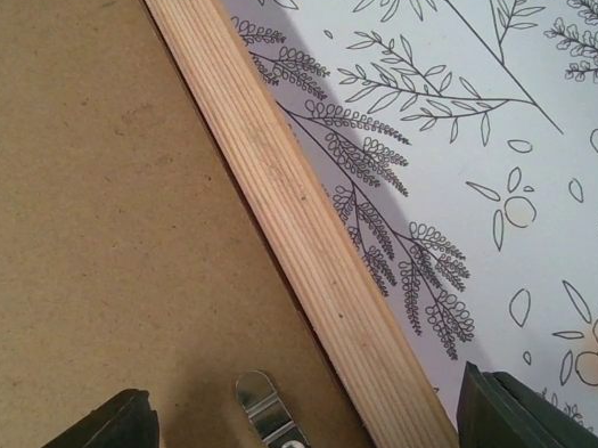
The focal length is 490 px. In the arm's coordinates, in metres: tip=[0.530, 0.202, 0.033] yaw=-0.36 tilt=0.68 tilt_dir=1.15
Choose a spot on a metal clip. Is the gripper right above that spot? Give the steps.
Metal clip: at (259, 398)
Spot straight below the gripper: (303, 407)
Offset right in the picture ≈ -0.011 m
Offset up in the picture ≈ 0.002 m
Picture right, in the arm's axes = (cos(yaw), sin(yaw)) = (cos(-0.36), sin(-0.36)) = (0.936, -0.352)
Picture up, in the arm's axes = (-sin(yaw), cos(yaw)) = (0.352, 0.936)
Move = offset right × picture right + offset up × picture up = -0.011 × (0.936, -0.352) + 0.002 × (0.352, 0.936) = (-0.010, 0.006) m
Target = tip + move = (0.530, 0.202) + (-0.010, 0.006) = (0.520, 0.208) m
Distance to move = √((-0.010)² + 0.006²) = 0.012 m
Lined up (within 0.02 m)? 0.012 < 0.02, so yes
